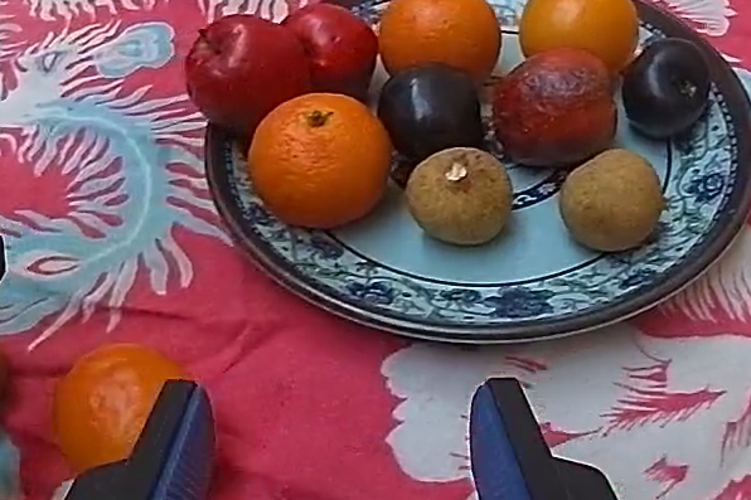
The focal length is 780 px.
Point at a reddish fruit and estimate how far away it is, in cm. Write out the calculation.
Location: (242, 67)
Endpoints: (194, 103), (292, 35)
Size in the image = √((292 - 194)² + (103 - 35)²) = 119 px
Actual size ≈ 3.0 cm
Distance from the camera = focal length · actual size / size in the image = 780 · 3.0 / 119 = 19.7 cm
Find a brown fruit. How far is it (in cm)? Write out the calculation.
Location: (557, 107)
Endpoints: (492, 107), (615, 107)
Size in the image = 615 - 492 = 123 px
Actual size ≈ 3.1 cm
Distance from the camera = focal length · actual size / size in the image = 780 · 3.1 / 123 = 19.7 cm
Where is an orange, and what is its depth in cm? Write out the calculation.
Location: (319, 158)
Endpoints: (248, 161), (389, 161)
Size in the image = 389 - 248 = 141 px
Actual size ≈ 3.3 cm
Distance from the camera = focal length · actual size / size in the image = 780 · 3.3 / 141 = 18.3 cm
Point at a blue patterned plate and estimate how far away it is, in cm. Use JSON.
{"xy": [522, 289], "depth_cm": 17.2}
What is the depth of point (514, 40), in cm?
24.0
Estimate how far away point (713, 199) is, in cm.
17.6
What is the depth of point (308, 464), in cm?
15.2
